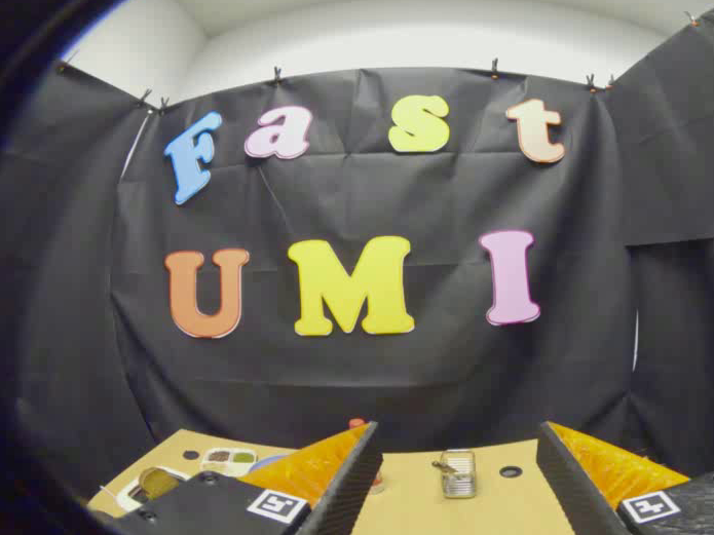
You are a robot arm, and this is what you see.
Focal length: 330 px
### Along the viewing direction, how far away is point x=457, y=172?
38.0in or so.

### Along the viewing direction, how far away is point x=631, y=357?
29.6in or so.

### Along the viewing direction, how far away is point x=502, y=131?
37.7in or so.

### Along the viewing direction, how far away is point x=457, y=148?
38.4in or so.

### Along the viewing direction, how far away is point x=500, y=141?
37.5in or so.

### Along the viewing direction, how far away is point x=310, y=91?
41.6in or so.

